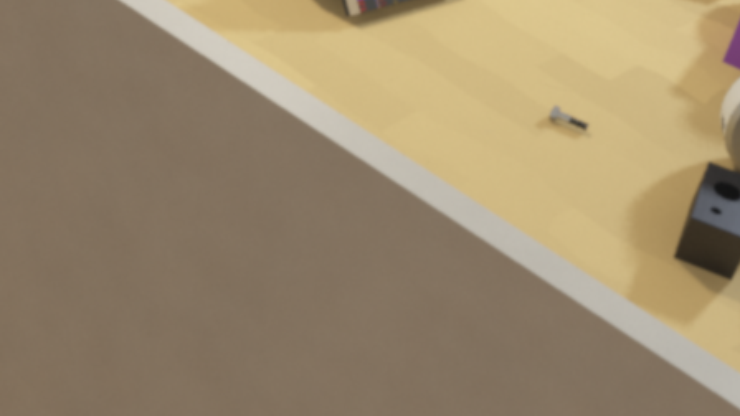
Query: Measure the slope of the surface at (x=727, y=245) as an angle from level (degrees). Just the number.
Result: 90
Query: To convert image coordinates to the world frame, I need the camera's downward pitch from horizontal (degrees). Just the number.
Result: 38
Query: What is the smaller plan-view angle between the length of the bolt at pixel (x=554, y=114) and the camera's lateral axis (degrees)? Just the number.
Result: 25
